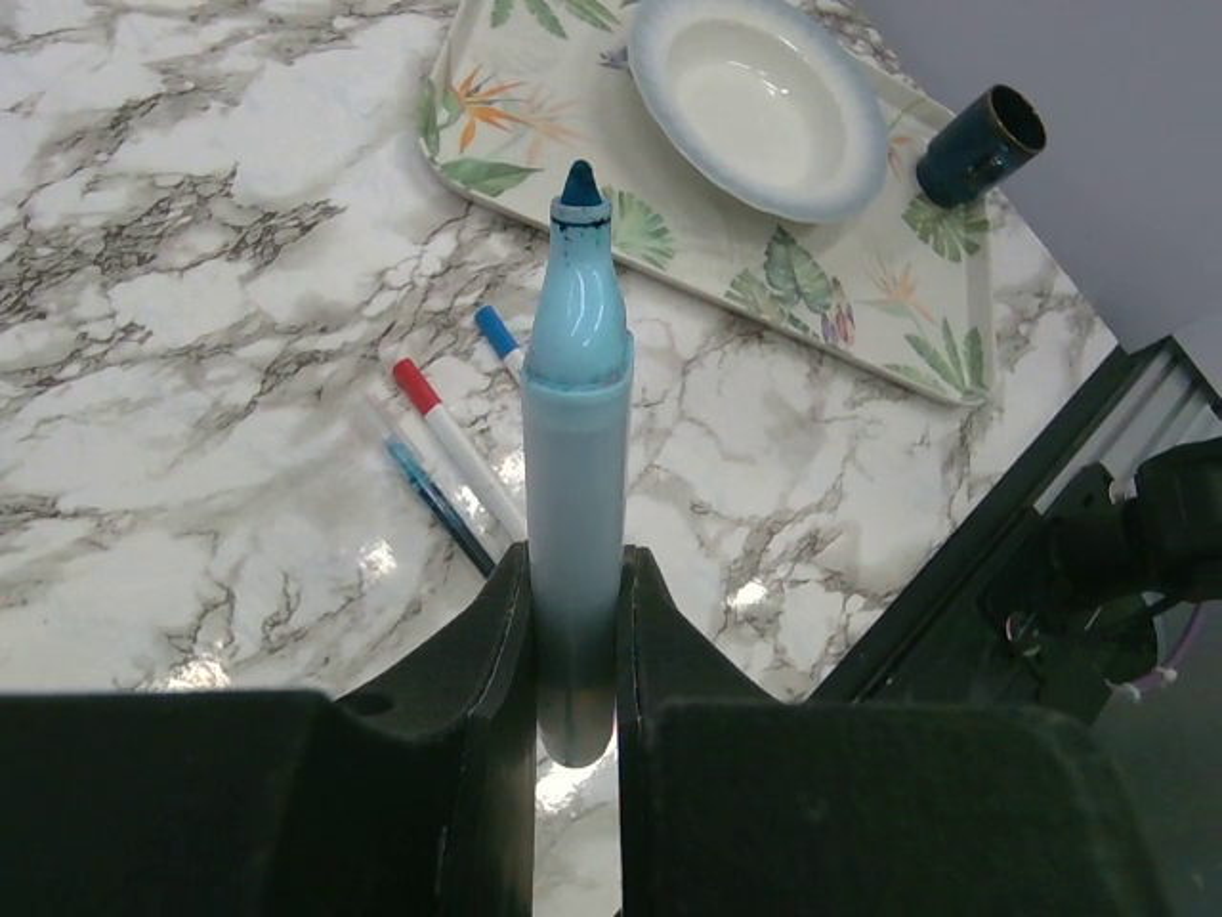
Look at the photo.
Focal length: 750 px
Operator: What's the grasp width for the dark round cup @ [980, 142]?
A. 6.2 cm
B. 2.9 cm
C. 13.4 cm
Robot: A
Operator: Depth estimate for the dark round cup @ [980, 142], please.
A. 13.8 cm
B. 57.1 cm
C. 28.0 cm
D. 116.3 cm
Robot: B
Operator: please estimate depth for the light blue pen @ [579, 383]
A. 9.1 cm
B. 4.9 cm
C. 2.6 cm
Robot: A
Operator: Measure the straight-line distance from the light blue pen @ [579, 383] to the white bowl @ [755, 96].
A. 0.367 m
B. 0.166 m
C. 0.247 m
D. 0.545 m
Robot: D
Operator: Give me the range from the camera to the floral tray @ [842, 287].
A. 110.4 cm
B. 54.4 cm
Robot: B
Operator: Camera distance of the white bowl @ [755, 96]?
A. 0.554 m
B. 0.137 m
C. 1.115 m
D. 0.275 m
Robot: A
